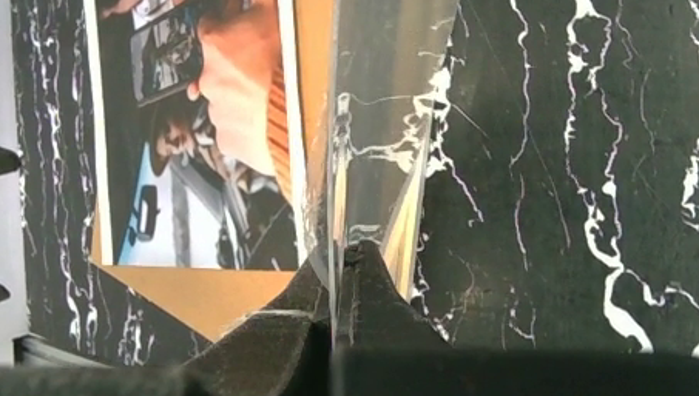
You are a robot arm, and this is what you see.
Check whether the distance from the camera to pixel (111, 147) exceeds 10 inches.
yes
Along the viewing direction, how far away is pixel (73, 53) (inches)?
28.0 inches
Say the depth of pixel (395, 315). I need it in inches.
3.9 inches
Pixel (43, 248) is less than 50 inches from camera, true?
yes
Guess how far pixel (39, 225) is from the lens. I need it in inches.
31.1 inches
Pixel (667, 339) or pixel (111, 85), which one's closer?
pixel (667, 339)
